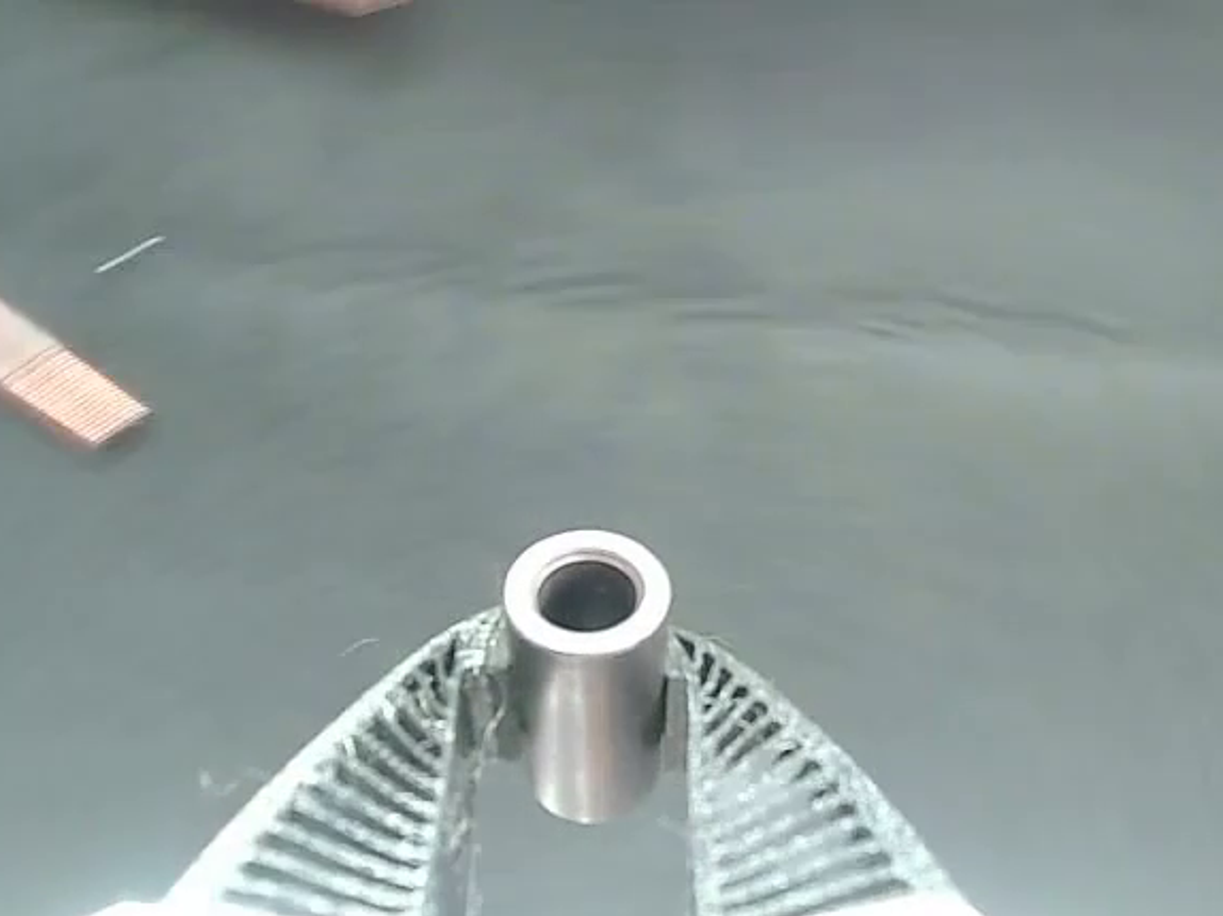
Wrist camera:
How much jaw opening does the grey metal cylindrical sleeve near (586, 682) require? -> Measured across, the grey metal cylindrical sleeve near (586, 682) comes to 1.9 cm.
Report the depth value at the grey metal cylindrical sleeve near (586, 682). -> The z-distance from the camera to the grey metal cylindrical sleeve near (586, 682) is 11.0 cm.
